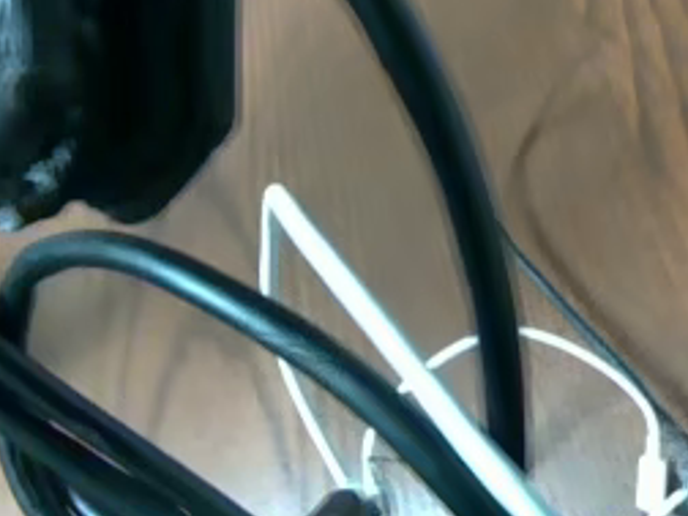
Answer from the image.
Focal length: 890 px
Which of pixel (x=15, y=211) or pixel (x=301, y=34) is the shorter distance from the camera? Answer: Pixel (x=15, y=211)
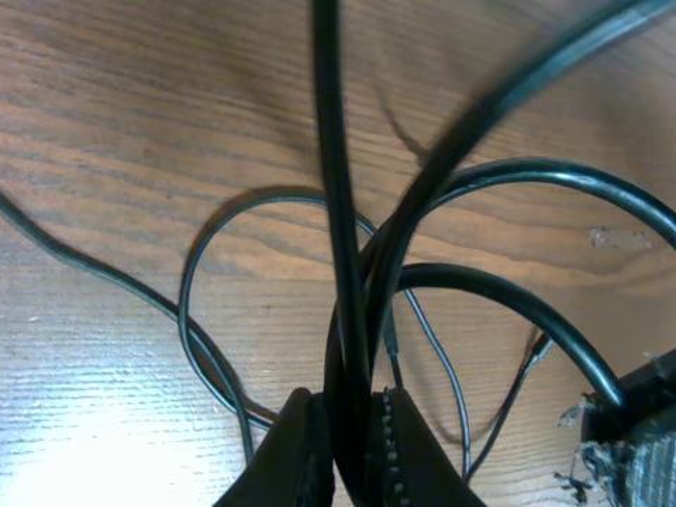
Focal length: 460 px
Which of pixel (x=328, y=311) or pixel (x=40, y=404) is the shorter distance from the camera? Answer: Pixel (x=40, y=404)
